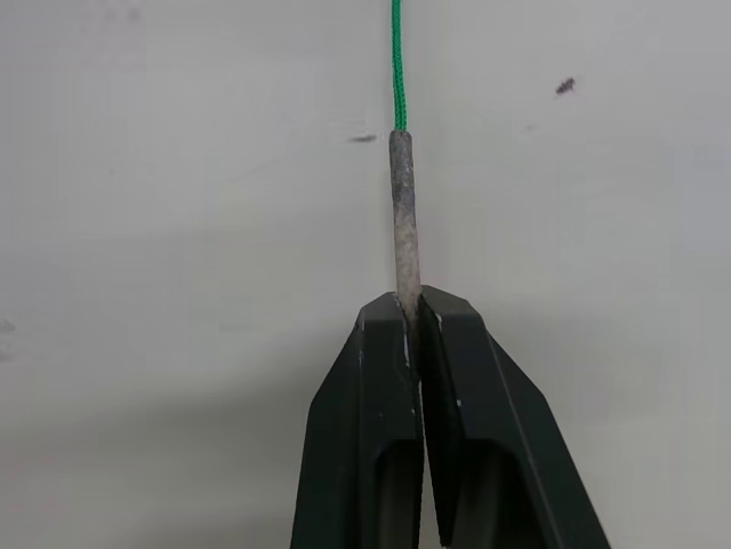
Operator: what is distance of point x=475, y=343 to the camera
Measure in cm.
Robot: Close to 7.2 cm.
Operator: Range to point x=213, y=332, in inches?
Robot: It's roughly 4.3 in from the lens.
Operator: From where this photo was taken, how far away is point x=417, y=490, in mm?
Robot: It's roughly 61 mm from the lens.
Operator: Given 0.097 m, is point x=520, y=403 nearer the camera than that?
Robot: Yes
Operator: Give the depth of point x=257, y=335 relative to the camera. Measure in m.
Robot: 0.107 m.
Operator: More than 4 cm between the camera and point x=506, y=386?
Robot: Yes
